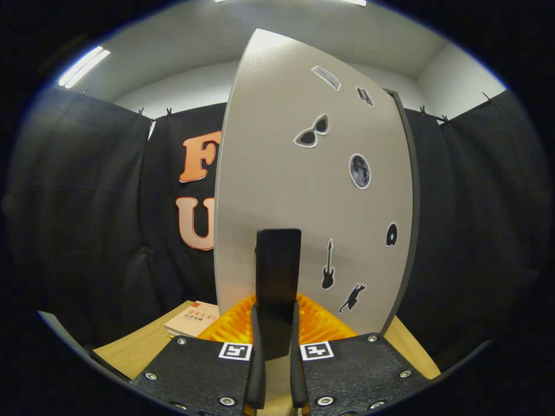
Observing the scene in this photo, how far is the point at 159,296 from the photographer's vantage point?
846 millimetres

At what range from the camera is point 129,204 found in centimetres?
81.1

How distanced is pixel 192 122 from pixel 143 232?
0.78m

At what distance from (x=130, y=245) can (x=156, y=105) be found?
1.15 meters

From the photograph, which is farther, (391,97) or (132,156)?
(132,156)

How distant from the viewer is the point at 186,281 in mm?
865

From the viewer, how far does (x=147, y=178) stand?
0.89 m

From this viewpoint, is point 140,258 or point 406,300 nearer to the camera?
point 406,300

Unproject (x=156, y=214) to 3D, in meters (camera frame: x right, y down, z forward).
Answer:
(-0.660, 0.035, 0.884)

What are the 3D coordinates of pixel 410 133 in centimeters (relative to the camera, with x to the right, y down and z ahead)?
(27.2, -17.8, 28.8)

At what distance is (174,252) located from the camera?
87.5 cm

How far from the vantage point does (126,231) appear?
776 millimetres

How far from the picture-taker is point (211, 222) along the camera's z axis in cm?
84.1

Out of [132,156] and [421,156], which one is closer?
[421,156]

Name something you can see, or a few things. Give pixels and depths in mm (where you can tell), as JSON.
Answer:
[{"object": "guitar", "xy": [327, 266]}, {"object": "moon", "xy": [359, 170]}, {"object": "dark upright handle", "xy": [278, 277]}, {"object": "wooden table", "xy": [143, 346]}, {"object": "book", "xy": [192, 320], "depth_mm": 511}, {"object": "cat", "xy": [352, 299]}]

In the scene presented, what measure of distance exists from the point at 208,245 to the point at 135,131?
0.93m

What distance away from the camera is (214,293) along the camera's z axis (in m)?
0.84

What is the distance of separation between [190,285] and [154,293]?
0.882ft
